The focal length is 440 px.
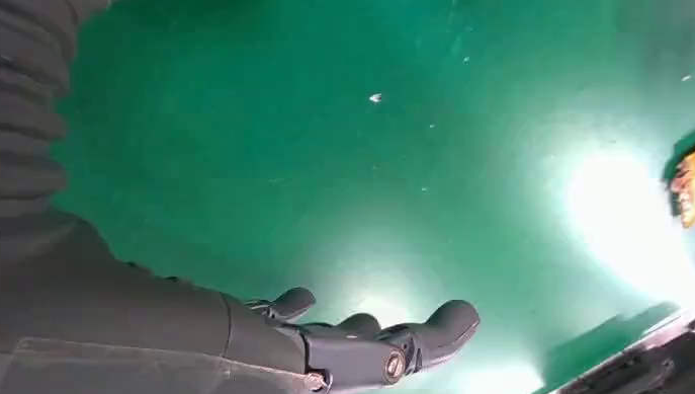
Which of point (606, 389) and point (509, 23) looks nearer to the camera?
point (509, 23)

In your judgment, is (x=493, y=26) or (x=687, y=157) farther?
(x=687, y=157)

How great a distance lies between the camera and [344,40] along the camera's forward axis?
17.5 cm

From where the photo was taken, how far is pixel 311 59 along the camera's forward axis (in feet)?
0.576

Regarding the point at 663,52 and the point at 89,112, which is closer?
the point at 89,112

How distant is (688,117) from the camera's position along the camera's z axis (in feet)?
0.956

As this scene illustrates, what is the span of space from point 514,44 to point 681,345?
0.820 metres

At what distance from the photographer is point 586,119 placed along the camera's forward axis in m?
0.256

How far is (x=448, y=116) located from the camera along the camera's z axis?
0.219 metres

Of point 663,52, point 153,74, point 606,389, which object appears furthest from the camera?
point 606,389

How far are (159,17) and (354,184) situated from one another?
117mm

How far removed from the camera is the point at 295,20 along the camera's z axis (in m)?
0.164

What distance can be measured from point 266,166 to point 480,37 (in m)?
0.112

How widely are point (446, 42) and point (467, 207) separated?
11.7 centimetres

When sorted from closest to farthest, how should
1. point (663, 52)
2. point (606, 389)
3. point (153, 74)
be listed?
point (153, 74) < point (663, 52) < point (606, 389)

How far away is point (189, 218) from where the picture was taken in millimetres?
209

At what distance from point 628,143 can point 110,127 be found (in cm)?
30.3

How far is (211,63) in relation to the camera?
165 mm

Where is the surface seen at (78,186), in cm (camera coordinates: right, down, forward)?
(-10.8, -0.4, 18.1)

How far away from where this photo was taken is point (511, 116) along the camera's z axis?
234 mm

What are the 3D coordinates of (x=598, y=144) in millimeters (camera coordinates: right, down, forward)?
(162, -34, 276)

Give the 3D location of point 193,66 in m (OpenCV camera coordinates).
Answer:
(-0.056, -0.047, 0.163)

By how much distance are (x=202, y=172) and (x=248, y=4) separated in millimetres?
75
